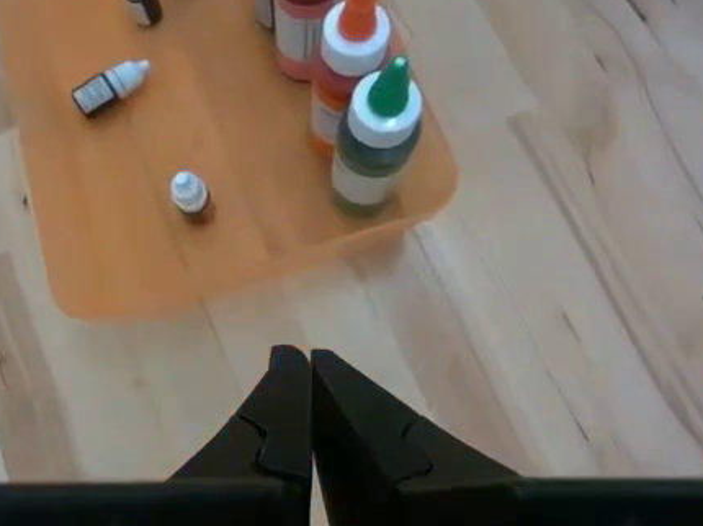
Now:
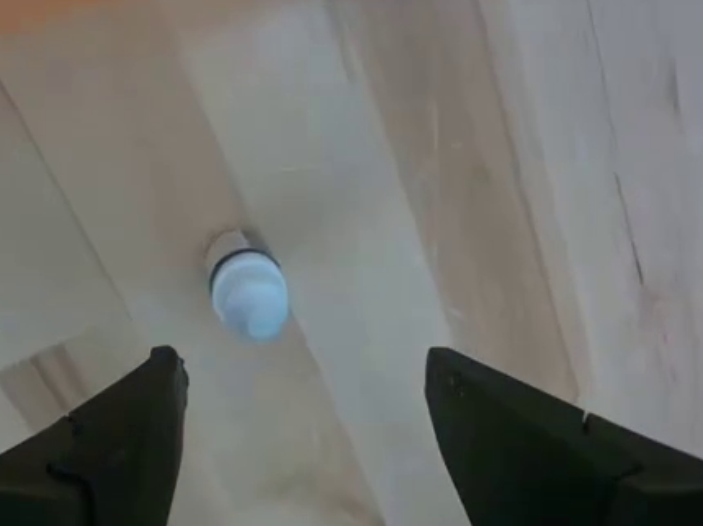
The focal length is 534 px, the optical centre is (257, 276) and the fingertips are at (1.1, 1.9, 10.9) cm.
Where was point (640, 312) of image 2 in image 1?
[590, 464]
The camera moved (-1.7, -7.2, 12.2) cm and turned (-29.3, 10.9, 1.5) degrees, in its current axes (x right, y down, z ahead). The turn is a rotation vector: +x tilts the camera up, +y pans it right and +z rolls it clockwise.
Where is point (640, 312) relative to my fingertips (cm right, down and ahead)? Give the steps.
In image 1: (590, 464)
Lens distortion: small
With the camera's turn undone = (590, 464) rotated by (29.3, -10.9, -1.5) degrees = (453, 172)
Disparity in x = 453 - 640 = -187 px
Pixels from centre = 453 - 257 = 196 px
Depth = (focal length * move right - pixels from centre * move ahead) / disparity = (534 * (-1.7) - 196 * 12.2) / (-187) = (-907.8 - 2391.2) / (-187) = -3299 / (-187) = 17.6 cm
Right of the camera ~ 12.8 cm
Down from the camera ~ 1.2 cm
Offset = (right, down, depth) - fingertips = (12.8, 1.2, 17.6) - (1.1, 1.9, 10.9) = (11.7, -0.7, 6.7) cm
Between the fingers? no
